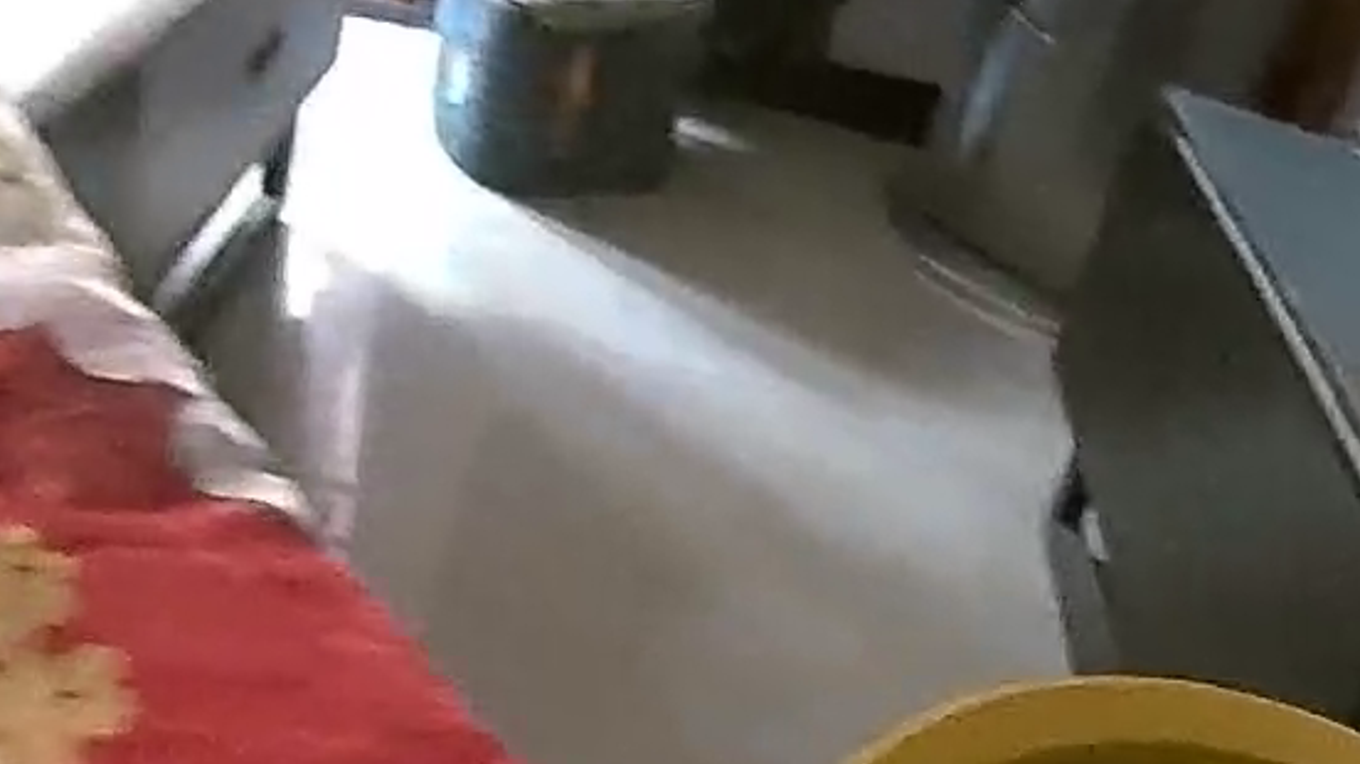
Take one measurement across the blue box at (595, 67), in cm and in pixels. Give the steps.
Real size ≈ 30.1 cm
Edge pixels: (434, 67), (696, 67)
Size in pixels = 696 - 434 = 262 px
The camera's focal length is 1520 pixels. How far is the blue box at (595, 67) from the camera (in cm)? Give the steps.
Distance from the camera = focal length · real size / size in pixels = 1520 · 30.1 / 262 = 174.6 cm
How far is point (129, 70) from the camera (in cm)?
84.8
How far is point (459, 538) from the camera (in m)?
1.197
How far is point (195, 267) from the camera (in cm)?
125.7
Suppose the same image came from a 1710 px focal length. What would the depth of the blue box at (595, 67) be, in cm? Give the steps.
Distance from the camera = focal length · real size / size in pixels = 1710 · 30.1 / 262 = 196.5 cm
